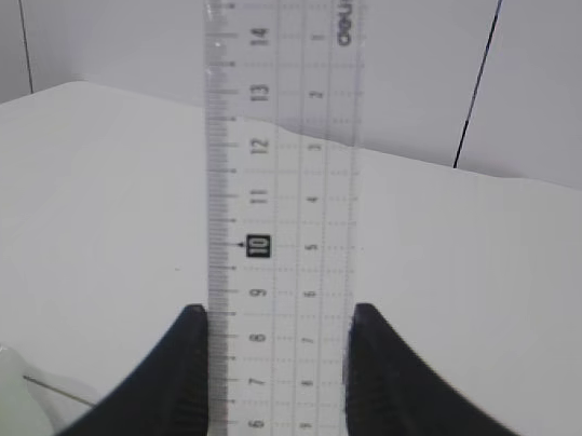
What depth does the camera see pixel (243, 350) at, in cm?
11.6 cm.

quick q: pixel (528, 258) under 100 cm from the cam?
Yes.

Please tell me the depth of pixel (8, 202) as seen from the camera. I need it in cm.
58.9 cm.

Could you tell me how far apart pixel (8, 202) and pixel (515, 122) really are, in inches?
25.7 in.

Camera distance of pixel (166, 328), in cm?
43.6 cm.

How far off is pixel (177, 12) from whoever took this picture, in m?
0.851 m.

